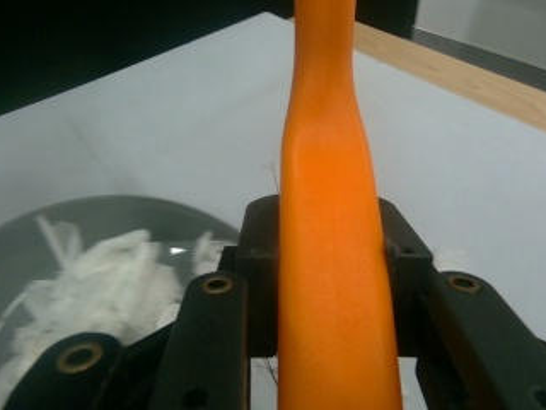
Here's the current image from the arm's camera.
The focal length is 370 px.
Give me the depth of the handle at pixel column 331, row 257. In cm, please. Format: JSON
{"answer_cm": 7.7}
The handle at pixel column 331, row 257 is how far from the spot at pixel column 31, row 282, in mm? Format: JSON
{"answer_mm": 236}
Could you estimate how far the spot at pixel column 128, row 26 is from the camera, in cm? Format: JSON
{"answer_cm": 42.7}
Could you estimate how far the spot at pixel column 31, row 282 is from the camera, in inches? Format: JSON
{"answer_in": 9.4}
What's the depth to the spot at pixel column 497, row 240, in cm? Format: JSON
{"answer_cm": 23.8}
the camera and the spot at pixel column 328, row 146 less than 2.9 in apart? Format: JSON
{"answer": false}
